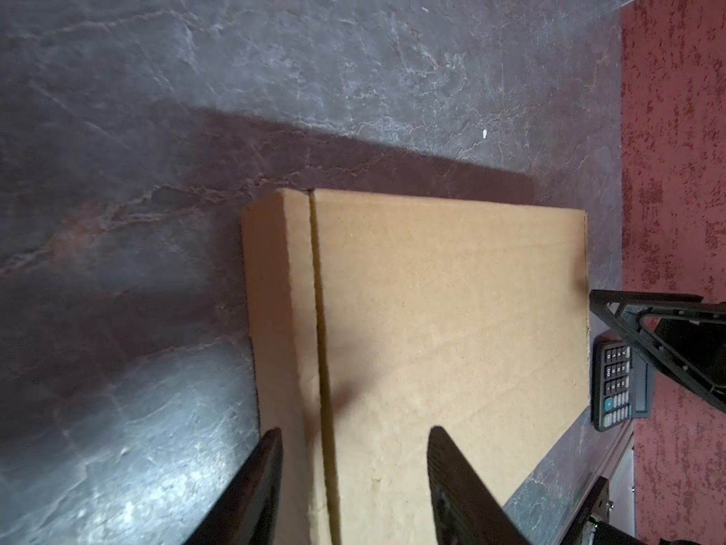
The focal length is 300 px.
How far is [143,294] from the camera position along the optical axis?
0.11 meters

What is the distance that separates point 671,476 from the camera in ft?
1.94

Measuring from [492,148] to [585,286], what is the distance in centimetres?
13.8

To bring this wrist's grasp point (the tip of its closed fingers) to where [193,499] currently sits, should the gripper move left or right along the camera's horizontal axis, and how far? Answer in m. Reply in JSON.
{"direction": "left", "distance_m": 0.066}

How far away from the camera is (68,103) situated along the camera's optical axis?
9.8 cm

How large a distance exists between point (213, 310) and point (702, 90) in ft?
2.54

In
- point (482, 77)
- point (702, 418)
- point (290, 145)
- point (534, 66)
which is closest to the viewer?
point (290, 145)

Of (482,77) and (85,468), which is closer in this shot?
(85,468)

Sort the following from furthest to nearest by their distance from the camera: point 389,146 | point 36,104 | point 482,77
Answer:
point 482,77
point 389,146
point 36,104

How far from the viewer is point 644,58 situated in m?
0.55

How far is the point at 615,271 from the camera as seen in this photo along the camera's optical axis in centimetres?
52.5

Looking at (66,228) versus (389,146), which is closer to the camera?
(66,228)

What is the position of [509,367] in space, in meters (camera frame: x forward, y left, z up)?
(0.182, -0.085, -0.052)

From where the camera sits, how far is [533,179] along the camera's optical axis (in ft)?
1.06

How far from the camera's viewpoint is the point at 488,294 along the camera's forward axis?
6.56 inches

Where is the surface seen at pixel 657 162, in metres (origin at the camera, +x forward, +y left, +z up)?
(0.557, -0.522, 0.183)

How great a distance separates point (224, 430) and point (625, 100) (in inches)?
31.23

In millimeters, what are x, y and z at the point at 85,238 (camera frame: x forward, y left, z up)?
(101, 94, 11)

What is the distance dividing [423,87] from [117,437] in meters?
0.24

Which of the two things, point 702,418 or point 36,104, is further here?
point 702,418

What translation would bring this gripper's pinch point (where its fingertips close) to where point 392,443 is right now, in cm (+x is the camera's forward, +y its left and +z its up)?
(2.4, -1.4, -1.1)

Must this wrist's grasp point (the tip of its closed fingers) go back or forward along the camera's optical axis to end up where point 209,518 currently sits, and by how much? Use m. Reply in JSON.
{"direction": "back", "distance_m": 0.032}

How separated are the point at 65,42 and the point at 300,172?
0.293 feet

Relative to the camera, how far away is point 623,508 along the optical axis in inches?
22.43

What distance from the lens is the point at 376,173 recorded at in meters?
0.18

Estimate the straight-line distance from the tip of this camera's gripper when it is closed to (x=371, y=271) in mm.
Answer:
54

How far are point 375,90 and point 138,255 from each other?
15.1 centimetres
